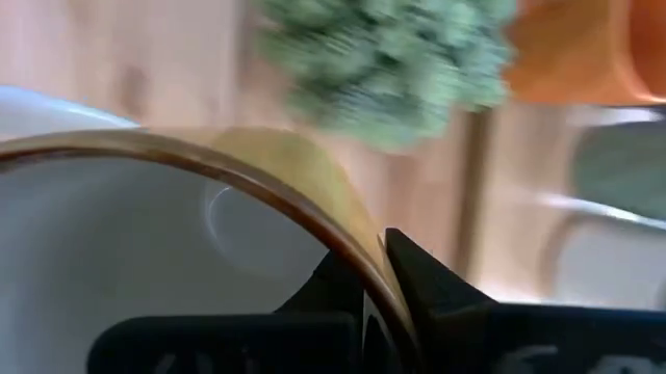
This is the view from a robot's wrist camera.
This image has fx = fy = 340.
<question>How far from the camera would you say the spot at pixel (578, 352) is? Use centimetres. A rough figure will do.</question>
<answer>4</answer>
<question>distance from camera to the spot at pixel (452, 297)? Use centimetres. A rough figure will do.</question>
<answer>6</answer>
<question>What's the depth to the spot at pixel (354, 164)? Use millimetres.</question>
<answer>286</answer>
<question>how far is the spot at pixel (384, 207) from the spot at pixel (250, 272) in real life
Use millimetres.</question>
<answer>167</answer>
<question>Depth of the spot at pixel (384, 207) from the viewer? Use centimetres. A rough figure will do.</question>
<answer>30</answer>
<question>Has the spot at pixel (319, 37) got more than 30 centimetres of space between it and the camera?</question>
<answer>Nope.</answer>
